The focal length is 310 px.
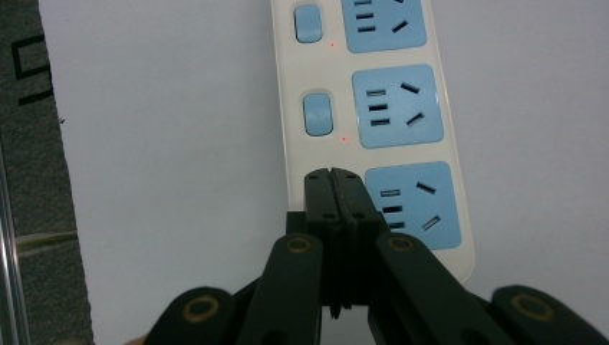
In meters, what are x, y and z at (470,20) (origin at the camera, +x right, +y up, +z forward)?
(0.088, 0.081, 0.164)

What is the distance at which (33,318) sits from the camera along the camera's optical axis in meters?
0.761

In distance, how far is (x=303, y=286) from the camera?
0.058m

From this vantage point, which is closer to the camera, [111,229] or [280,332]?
[280,332]

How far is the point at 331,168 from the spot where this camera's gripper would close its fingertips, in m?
0.016

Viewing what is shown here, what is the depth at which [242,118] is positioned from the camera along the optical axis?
0.162 m

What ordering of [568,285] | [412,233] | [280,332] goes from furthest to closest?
[568,285], [412,233], [280,332]

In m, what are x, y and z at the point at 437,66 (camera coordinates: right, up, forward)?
(0.056, 0.045, 0.131)

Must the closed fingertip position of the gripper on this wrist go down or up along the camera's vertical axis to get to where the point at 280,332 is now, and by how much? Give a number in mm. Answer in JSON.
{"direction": "down", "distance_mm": 18}

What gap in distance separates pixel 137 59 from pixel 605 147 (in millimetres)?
245

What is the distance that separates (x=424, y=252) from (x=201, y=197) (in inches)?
4.66

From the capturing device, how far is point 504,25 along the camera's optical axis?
16.3cm

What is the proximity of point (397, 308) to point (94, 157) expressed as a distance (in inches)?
6.63

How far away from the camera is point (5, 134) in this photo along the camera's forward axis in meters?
0.843

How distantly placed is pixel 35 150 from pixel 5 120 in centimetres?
12.8

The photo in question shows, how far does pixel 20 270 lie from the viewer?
0.782m

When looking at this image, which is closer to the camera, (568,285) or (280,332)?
(280,332)

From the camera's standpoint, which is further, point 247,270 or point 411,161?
point 247,270

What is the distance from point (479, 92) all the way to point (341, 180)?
0.357 ft

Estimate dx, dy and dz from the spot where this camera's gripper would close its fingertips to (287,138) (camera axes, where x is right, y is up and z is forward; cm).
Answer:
(-1.7, 2.2, 1.6)

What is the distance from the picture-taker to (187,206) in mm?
157

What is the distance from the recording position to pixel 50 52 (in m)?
0.174

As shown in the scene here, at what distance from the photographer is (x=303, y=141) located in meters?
0.129

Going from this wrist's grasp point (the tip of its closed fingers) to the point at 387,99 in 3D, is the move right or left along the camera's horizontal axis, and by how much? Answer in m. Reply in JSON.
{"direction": "right", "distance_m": 0.025}

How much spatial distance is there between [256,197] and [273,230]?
0.019 m

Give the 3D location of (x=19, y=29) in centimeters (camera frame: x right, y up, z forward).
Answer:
(-81.8, 41.1, 89.1)

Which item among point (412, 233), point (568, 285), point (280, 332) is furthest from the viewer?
point (568, 285)
